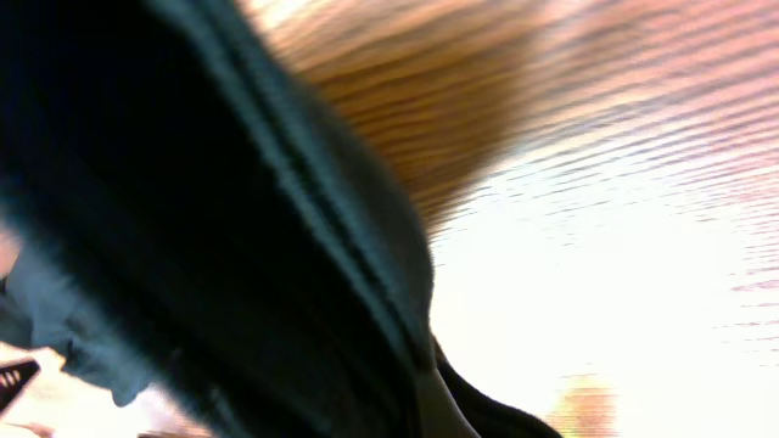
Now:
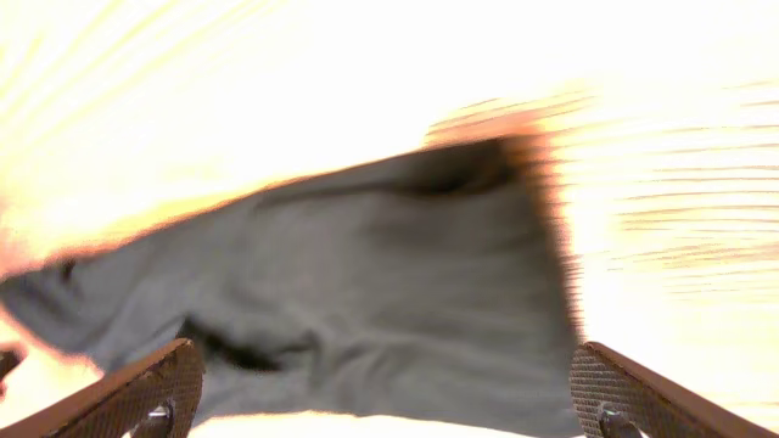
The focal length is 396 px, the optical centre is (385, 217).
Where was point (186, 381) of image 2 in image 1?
on the gripper
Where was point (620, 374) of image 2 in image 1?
on the gripper
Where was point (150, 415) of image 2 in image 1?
on the gripper
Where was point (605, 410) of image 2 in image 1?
on the gripper
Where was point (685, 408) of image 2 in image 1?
on the gripper
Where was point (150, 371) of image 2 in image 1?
on the gripper
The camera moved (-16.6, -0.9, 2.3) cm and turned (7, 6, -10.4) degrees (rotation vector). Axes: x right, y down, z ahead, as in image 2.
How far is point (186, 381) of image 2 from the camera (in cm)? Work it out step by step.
In image 1: it moves with the camera, so can't triangulate
Depth ≈ 8.8 cm
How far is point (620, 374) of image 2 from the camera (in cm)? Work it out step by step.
In image 1: it moves with the camera, so can't triangulate
Depth ≈ 7.6 cm
